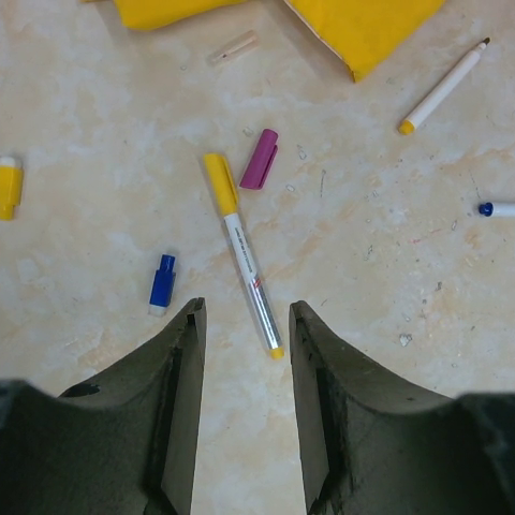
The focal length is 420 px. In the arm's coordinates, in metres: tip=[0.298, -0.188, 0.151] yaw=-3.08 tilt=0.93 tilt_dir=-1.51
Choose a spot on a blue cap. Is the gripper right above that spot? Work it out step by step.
Blue cap: at (163, 281)
Spot straight below the gripper: (251, 298)
Error right in the picture ≈ -0.055 m
Error up in the picture ≈ 0.011 m
Picture right, in the arm's axes = (cos(yaw), sin(yaw)) = (cos(-3.08), sin(-3.08)) = (-0.998, -0.062)
Picture up, in the arm's axes = (-sin(yaw), cos(yaw)) = (0.062, -0.998)
Move = error right * picture right + error up * picture up = -0.055 * (-0.998, -0.062) + 0.011 * (0.062, -0.998) = (0.056, -0.008) m
Target = tip + move = (0.298, -0.188) + (0.056, -0.008) = (0.354, -0.196) m
Distance to move = sqrt(0.056^2 + (-0.008)^2) = 0.057 m
Lined up (within 0.02 m)? 0.057 >= 0.02, so no
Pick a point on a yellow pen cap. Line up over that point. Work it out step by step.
Yellow pen cap: at (216, 163)
Spot straight below the gripper: (251, 298)
Error right in the picture ≈ -0.023 m
Error up in the picture ≈ 0.088 m
Picture right, in the arm's axes = (cos(yaw), sin(yaw)) = (cos(-3.08), sin(-3.08)) = (-0.998, -0.062)
Picture up, in the arm's axes = (-sin(yaw), cos(yaw)) = (0.062, -0.998)
Move = error right * picture right + error up * picture up = -0.023 * (-0.998, -0.062) + 0.088 * (0.062, -0.998) = (0.028, -0.086) m
Target = tip + move = (0.298, -0.188) + (0.028, -0.086) = (0.326, -0.274) m
Distance to move = sqrt(0.028^2 + (-0.086)^2) = 0.090 m
Lined up before moving (within 0.02 m)? 0.090 >= 0.02, so no
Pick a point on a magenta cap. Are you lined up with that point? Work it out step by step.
Magenta cap: at (254, 177)
Spot straight below the gripper: (251, 298)
Error right in the picture ≈ 0.003 m
Error up in the picture ≈ 0.079 m
Picture right, in the arm's axes = (cos(yaw), sin(yaw)) = (cos(-3.08), sin(-3.08)) = (-0.998, -0.062)
Picture up, in the arm's axes = (-sin(yaw), cos(yaw)) = (0.062, -0.998)
Move = error right * picture right + error up * picture up = 0.003 * (-0.998, -0.062) + 0.079 * (0.062, -0.998) = (0.002, -0.079) m
Target = tip + move = (0.298, -0.188) + (0.002, -0.079) = (0.300, -0.267) m
Distance to move = sqrt(0.002^2 + (-0.079)^2) = 0.079 m
Lined up (within 0.02 m)? 0.079 >= 0.02, so no
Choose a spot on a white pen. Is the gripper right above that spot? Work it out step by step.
White pen: at (432, 99)
Spot straight below the gripper: (251, 298)
Error right in the picture ≈ 0.122 m
Error up in the picture ≈ 0.133 m
Picture right, in the arm's axes = (cos(yaw), sin(yaw)) = (cos(-3.08), sin(-3.08)) = (-0.998, -0.062)
Picture up, in the arm's axes = (-sin(yaw), cos(yaw)) = (0.062, -0.998)
Move = error right * picture right + error up * picture up = 0.122 * (-0.998, -0.062) + 0.133 * (0.062, -0.998) = (-0.114, -0.140) m
Target = tip + move = (0.298, -0.188) + (-0.114, -0.140) = (0.184, -0.328) m
Distance to move = sqrt((-0.114)^2 + (-0.140)^2) = 0.181 m
Lined up (within 0.02 m)? 0.181 >= 0.02, so no
